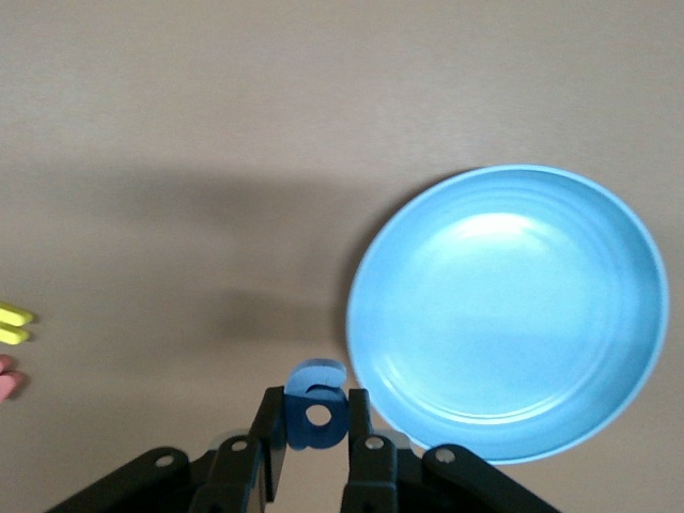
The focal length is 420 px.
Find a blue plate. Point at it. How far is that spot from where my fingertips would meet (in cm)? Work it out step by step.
Where the fingertips would meet: pixel (316, 408), depth ≈ 16.4 cm
Blue plate: pixel (507, 310), depth ≈ 27.4 cm
Forward = object depth − fingertip depth = 27.4 − 16.4 = 11.0 cm
Right of the fingertips ≈ 11.9 cm
Down from the fingertips ≈ -2.5 cm
Straight-line distance = √(forward² + right² + down²) = √(11.0² + 11.9² + (-2.5)²) = 16.4 cm
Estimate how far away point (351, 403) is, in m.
0.146
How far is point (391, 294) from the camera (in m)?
0.270
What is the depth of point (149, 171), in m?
0.261
